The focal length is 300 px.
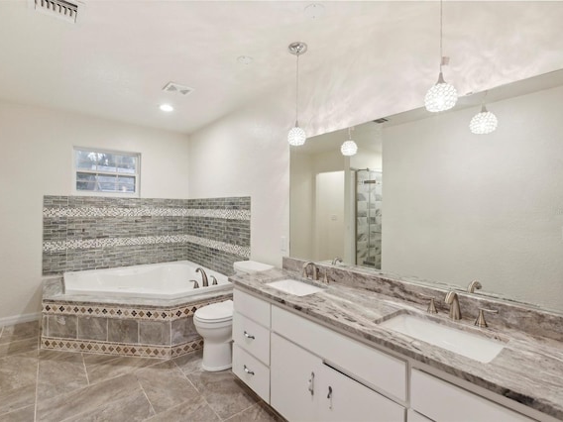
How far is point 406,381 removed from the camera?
3.94 feet

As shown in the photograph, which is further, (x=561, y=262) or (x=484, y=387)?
(x=561, y=262)

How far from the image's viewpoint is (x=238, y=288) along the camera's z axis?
7.23ft

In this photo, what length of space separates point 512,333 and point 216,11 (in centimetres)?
231

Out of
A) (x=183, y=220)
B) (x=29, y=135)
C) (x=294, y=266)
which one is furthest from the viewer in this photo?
(x=183, y=220)

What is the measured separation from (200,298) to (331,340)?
1.75 m

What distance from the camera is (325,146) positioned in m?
2.44

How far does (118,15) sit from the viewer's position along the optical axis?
1790 millimetres

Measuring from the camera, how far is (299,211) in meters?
2.67

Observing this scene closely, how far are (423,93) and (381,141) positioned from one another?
1.21ft

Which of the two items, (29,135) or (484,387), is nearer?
(484,387)

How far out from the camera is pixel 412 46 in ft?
6.07

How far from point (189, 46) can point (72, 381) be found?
107 inches

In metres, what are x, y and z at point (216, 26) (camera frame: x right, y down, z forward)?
(-0.43, -1.21, 1.92)

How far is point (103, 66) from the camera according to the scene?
242 cm

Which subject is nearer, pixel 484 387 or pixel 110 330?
pixel 484 387

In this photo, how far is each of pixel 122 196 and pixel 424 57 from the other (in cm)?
385

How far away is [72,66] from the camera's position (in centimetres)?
242

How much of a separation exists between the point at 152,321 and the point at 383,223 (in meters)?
2.18

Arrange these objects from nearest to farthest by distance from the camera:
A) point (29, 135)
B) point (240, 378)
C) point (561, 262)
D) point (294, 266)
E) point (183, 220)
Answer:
point (561, 262), point (240, 378), point (294, 266), point (29, 135), point (183, 220)

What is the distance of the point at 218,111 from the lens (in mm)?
3548

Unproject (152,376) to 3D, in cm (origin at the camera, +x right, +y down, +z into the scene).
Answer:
(-105, 135, 236)

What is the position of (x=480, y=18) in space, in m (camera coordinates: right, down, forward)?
(1.03, -1.00, 1.57)
